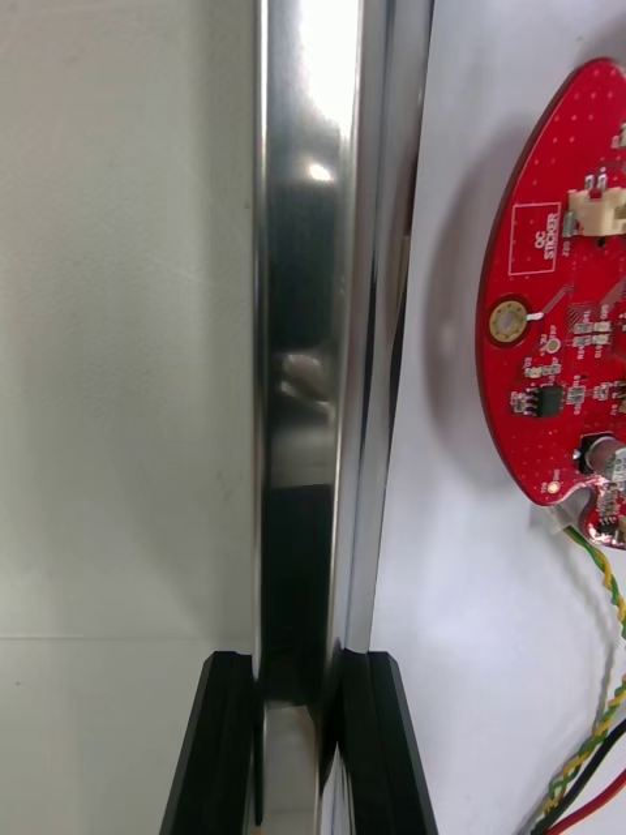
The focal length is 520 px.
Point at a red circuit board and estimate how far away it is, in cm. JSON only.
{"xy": [561, 328], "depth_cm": 7.6}
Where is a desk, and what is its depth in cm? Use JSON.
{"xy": [116, 328], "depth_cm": 8.8}
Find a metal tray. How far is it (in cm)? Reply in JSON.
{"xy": [305, 328], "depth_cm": 6.3}
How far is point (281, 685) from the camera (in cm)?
7.9
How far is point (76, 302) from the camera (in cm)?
8.6
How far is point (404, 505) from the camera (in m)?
0.099
